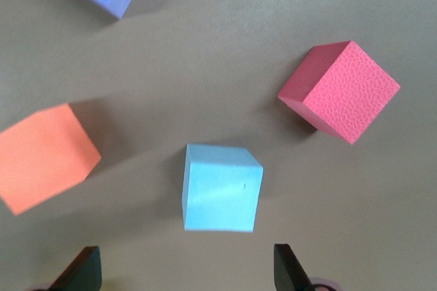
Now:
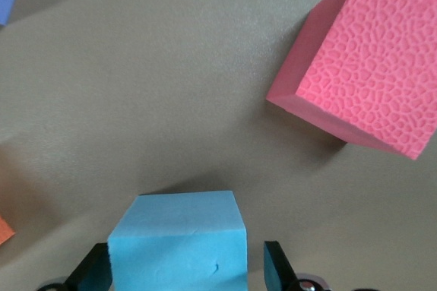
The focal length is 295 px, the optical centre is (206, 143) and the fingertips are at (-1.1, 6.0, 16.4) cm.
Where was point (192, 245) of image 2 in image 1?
[234, 172]
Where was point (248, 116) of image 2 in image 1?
[264, 104]
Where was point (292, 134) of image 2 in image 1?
[288, 120]
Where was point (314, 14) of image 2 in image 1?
[314, 52]
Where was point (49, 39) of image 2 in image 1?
[147, 34]
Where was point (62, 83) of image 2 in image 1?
[151, 65]
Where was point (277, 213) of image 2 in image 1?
[269, 165]
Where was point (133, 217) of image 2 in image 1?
[196, 155]
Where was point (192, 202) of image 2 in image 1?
[225, 152]
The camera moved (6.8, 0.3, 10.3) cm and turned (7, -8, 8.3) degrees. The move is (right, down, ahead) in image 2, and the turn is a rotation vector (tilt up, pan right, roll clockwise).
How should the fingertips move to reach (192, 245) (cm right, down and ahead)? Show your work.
Match in image 1: (234, 172)
Lens distortion: small
Corrected for the turn = (234, 172) rotated by (-7, 8, -8.3) degrees = (284, 202)
Parallax in x = 284 - 192 = 92 px
Pixels from centre = 284 - 206 = 78 px
Depth = (focal length * move right - pixels from centre * move ahead) / parallax = (295 * 6.8 - 78 * 10.3) / 92 = (2006 - 803.4) / 92 = 1202.6 / 92 = 13.1 cm
Right of the camera = (x - centre x) * depth / focal length = (192 - 206) * 13.1 / 295 = -0.6 cm
Down from the camera = (y - centre y) * depth / focal length = (245 - 143) * 13.1 / 295 = 4.5 cm
From the fingertips = (right, down, depth) - fingertips = (-0.6, 4.5, 13.1) - (-1.1, 6.0, 16.4) = (0.5, -1.5, -3.3) cm
Between the fingers? maybe
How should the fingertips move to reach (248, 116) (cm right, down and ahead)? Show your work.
Match in image 1: (264, 104)
Lens distortion: small
Corrected for the turn = (264, 104) rotated by (-7, 8, -8.3) degrees = (303, 128)
Parallax in x = 303 - 248 = 55 px
Pixels from centre = 303 - 206 = 97 px
Depth = (focal length * move right - pixels from centre * move ahead) / parallax = (295 * 6.8 - 97 * 10.3) / 55 = (2006 - 999.1) / 55 = 1006.9 / 55 = 18.3 cm
Right of the camera = (x - centre x) * depth / focal length = (248 - 206) * 18.3 / 295 = 2.6 cm
Down from the camera = (y - centre y) * depth / focal length = (116 - 143) * 18.3 / 295 = -1.7 cm
From the fingertips = (right, down, depth) - fingertips = (2.6, -1.7, 18.3) - (-1.1, 6.0, 16.4) = (3.7, -7.7, 1.9) cm
Between the fingers? no
